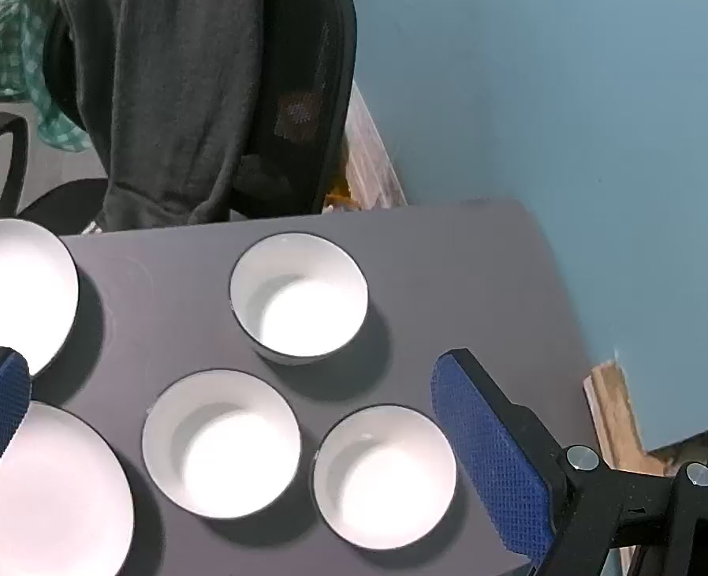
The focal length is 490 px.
Which is nearer in depth, the spot at x=292, y=383 or the spot at x=481, y=284?

the spot at x=292, y=383

Tell me the distance from the camera to the spot at x=399, y=46. Measure in mm.

approx. 772 mm

What's the camera depth reading for the spot at x=65, y=6 in mm?

approx. 424 mm

Please tell me the depth of the spot at x=623, y=147 as seen from the camera. Measure in mm.

approx. 389 mm

From this vantage point, how far off is the spot at x=76, y=251 in mm?

approx. 398 mm

If I drew a straight line from the spot at x=481, y=284 to the spot at x=292, y=383, how long would it be in mm?

approx. 215 mm

The spot at x=97, y=319 — depth in mm?

approx. 377 mm

